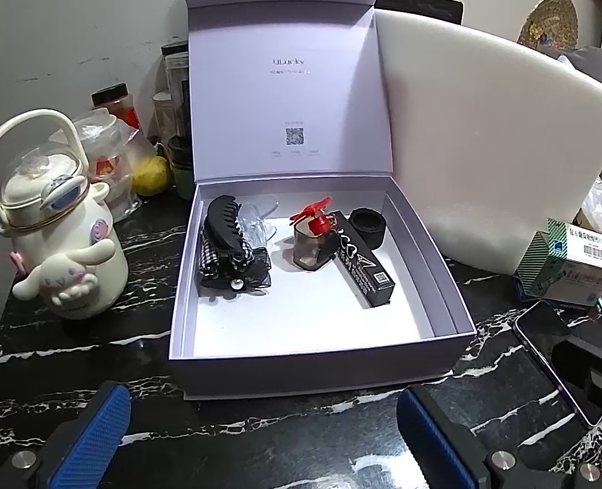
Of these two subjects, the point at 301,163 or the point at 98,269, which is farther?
the point at 301,163

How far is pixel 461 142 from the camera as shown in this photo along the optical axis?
0.316m

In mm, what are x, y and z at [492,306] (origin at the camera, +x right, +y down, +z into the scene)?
(203, 58, 327)

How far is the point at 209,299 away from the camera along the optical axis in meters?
0.315

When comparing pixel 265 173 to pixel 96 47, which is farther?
pixel 96 47

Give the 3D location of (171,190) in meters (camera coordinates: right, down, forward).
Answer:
(-0.180, -0.079, 0.468)

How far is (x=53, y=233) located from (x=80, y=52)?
39.6 centimetres

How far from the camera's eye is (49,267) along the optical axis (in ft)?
0.725

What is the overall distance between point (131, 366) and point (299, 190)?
0.253 meters

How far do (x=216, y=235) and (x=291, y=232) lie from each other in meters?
0.113

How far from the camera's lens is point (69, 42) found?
405 mm

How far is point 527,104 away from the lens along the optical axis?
0.250m

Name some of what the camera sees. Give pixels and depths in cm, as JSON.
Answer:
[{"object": "black round cap", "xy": [366, 226], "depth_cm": 38.7}, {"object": "cream character kettle", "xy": [60, 237], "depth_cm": 22.7}, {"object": "long black carton", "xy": [364, 265], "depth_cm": 32.1}, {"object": "white foam sheet", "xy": [490, 146], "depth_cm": 29.8}, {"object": "open lilac box", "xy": [319, 363], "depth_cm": 22.5}]

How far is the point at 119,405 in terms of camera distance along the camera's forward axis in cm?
9.2

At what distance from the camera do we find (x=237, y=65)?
35.4 cm

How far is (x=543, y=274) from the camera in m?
0.302

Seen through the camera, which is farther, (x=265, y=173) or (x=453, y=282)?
(x=265, y=173)

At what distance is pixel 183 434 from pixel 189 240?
166 millimetres
